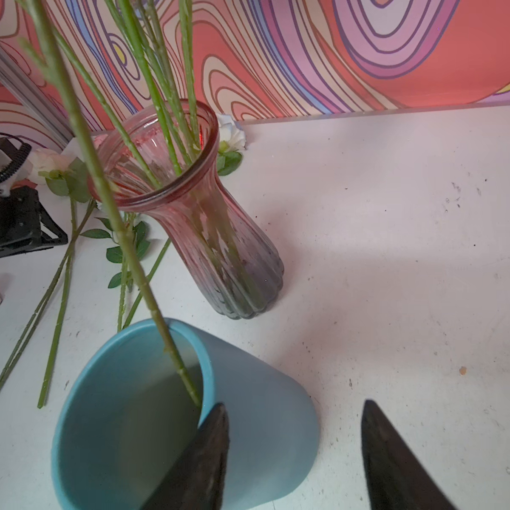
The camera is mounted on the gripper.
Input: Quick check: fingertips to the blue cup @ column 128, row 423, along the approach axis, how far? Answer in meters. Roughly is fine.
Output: approx. 0.03 m
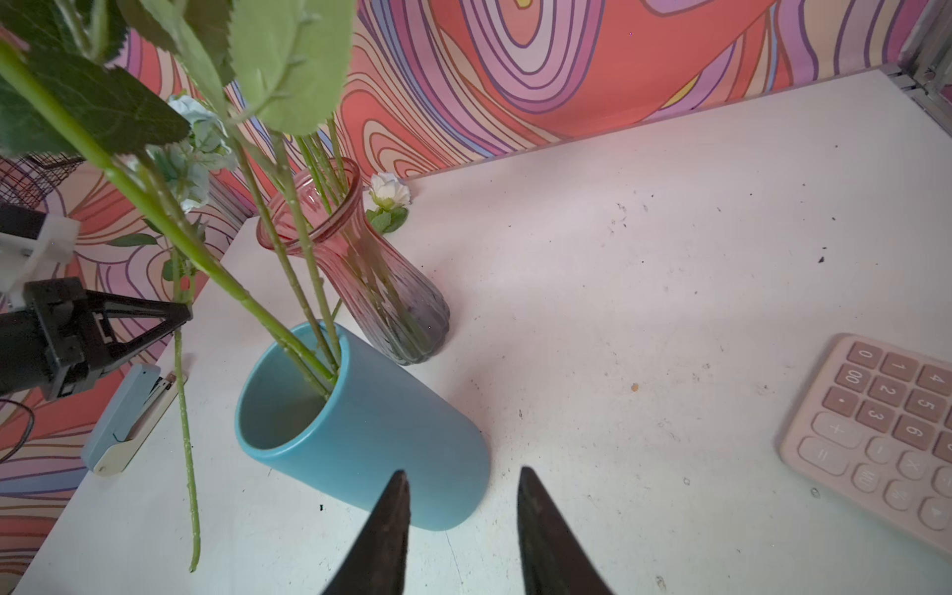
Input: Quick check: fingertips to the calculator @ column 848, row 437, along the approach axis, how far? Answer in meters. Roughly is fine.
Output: approx. 0.11 m
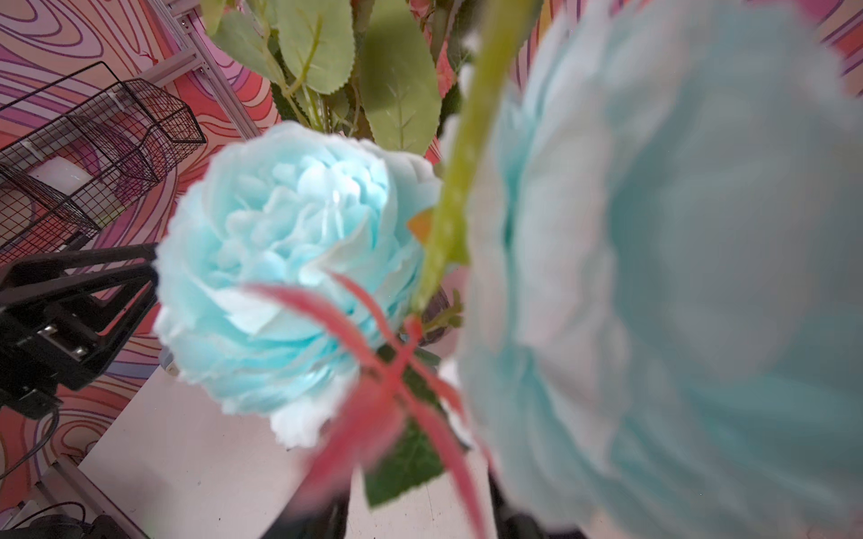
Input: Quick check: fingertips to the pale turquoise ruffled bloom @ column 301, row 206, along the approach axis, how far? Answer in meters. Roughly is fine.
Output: approx. 0.02 m
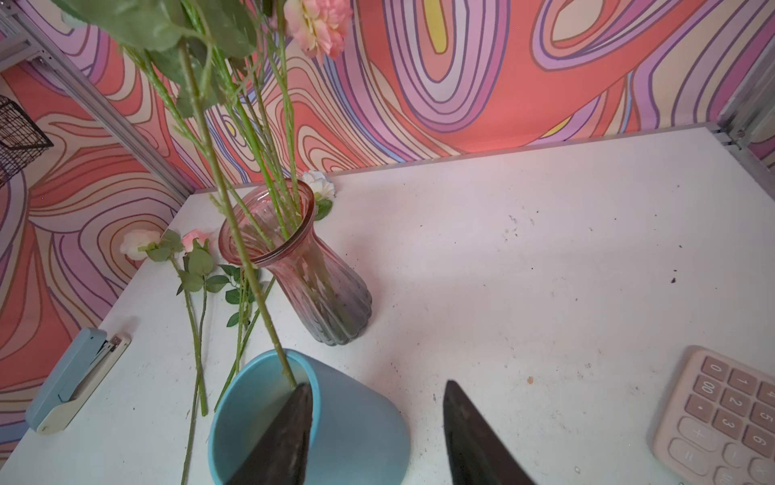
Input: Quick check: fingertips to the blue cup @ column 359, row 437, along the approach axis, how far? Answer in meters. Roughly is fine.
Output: approx. 0.05 m
